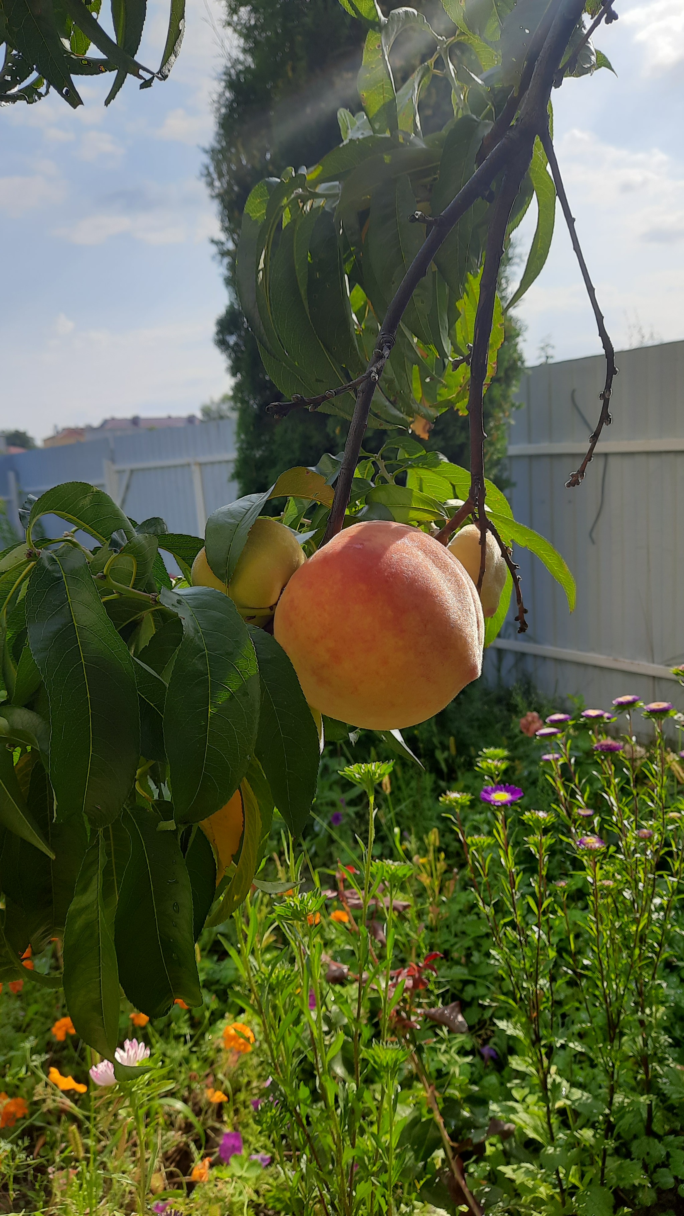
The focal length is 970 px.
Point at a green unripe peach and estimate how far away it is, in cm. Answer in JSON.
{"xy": [257, 570], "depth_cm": 43.1}
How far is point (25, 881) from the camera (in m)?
0.431
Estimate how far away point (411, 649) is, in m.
0.387
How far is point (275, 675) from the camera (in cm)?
38.0
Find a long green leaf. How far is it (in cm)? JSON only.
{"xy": [81, 688], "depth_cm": 35.3}
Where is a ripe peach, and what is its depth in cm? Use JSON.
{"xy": [381, 625], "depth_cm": 38.5}
